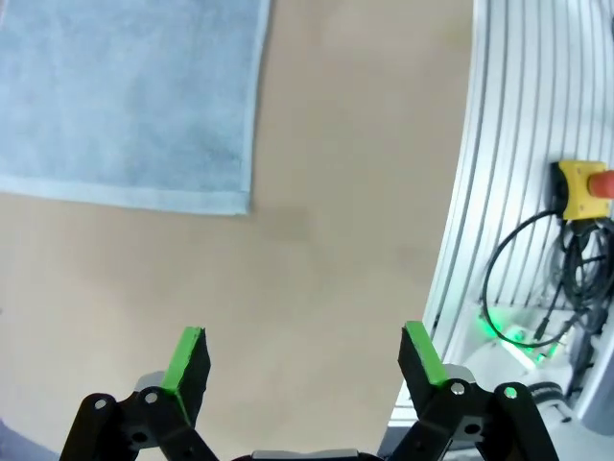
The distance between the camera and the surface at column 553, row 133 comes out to 38.7 cm.
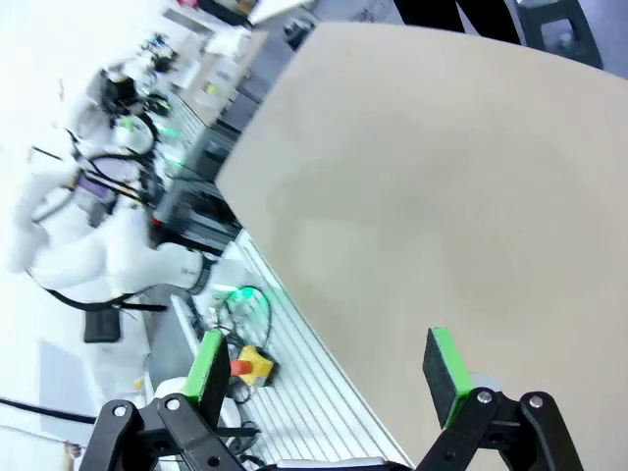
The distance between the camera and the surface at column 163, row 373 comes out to 112.6 cm.
